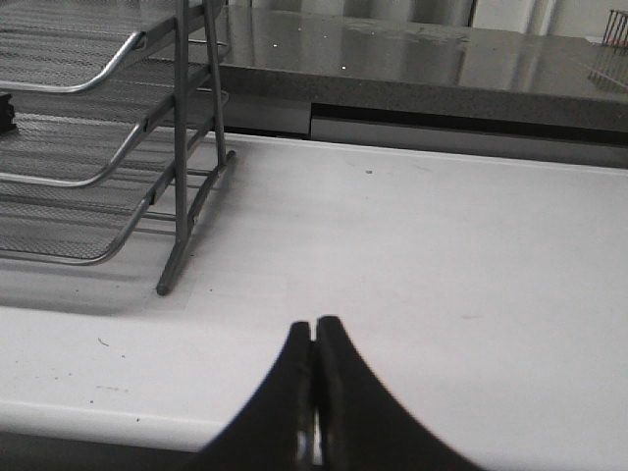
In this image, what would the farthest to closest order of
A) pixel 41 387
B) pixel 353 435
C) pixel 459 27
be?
pixel 459 27
pixel 41 387
pixel 353 435

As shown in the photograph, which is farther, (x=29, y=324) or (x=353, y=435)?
(x=29, y=324)

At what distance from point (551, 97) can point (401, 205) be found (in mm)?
266

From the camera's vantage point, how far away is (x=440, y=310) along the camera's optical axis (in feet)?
1.285

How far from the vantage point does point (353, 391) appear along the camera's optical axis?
0.263ft

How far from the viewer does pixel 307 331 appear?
0.401 feet

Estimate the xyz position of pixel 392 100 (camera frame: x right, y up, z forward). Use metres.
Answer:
(0.108, 0.164, 0.644)

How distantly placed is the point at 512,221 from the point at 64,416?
0.454 metres

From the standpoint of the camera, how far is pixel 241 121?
0.681 meters

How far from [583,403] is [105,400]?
1.002 feet

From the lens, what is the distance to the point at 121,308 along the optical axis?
1.199 feet

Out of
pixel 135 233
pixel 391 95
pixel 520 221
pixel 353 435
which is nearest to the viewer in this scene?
pixel 353 435

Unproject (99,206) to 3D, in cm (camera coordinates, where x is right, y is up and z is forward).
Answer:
(-20.4, 1.7, 47.0)

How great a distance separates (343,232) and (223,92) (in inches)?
9.87

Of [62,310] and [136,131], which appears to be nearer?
[136,131]

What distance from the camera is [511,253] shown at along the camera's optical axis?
0.473 m

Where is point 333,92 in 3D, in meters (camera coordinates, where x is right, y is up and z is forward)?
(0.030, 0.175, 0.644)

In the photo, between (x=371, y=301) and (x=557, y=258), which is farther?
(x=557, y=258)

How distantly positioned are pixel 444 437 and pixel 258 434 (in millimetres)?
259

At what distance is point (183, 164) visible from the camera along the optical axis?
1.315ft

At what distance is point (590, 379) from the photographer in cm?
34.0

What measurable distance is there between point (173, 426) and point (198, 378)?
3.6 centimetres

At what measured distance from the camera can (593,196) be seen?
1.966 feet
